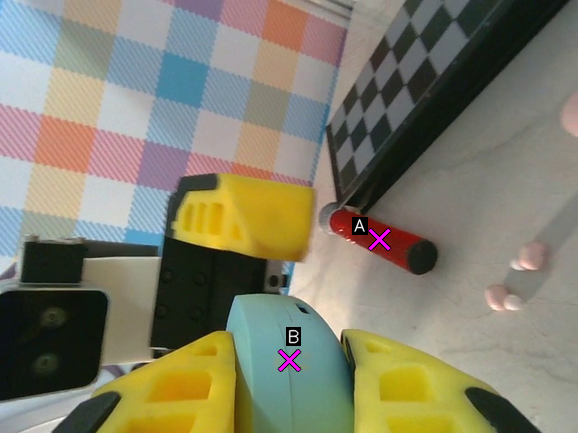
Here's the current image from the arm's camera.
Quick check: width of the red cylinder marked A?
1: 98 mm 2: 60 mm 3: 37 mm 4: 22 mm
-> 3
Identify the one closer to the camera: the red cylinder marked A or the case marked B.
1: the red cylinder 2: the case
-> 2
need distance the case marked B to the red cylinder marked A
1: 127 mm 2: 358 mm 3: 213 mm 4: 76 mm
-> 2
